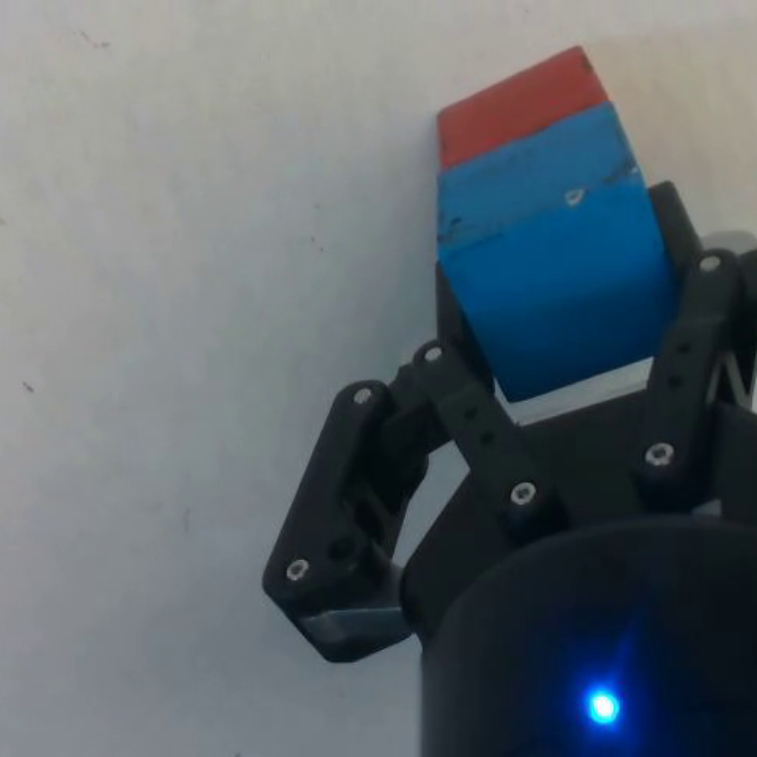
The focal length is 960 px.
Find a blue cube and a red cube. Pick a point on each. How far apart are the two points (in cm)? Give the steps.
Blue cube: pixel (554, 254), depth ≈ 20.0 cm
Red cube: pixel (516, 103), depth ≈ 27.5 cm
Gap across the image ≈ 5.4 cm
Depth gap = 27.5 − 20.0 = 7.5 cm
Straight-line distance = √(gap across the image² + depth gap²) = √(5.4² + 7.5²) = 9.2 cm
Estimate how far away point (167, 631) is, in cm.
44.9
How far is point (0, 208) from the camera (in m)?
0.322
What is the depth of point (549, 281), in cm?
20.3
